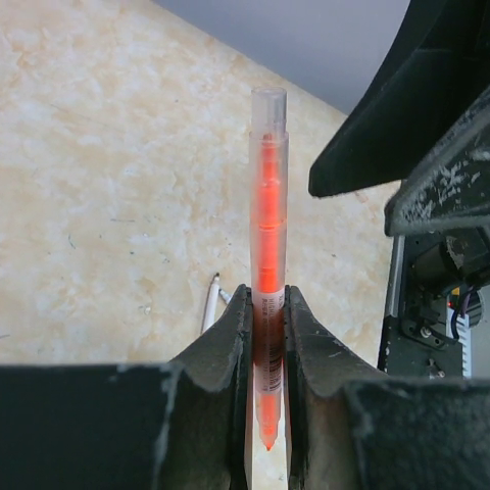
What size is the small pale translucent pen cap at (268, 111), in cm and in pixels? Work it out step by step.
Actual size ≈ 1.0 cm
Edges: (268, 134), (269, 87)
Size in the image = √((269 - 268)² + (134 - 87)²) = 47 px
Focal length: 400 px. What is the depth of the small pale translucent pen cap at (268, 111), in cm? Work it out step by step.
Distance from the camera = focal length × actual size / size in the image = 400 × 1.0 / 47 = 8.5 cm
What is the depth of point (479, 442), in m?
0.031
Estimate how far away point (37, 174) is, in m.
0.409
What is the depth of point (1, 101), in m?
0.430
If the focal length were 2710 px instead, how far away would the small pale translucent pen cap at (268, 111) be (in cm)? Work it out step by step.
Distance from the camera = focal length × actual size / size in the image = 2710 × 1.0 / 47 = 57.7 cm
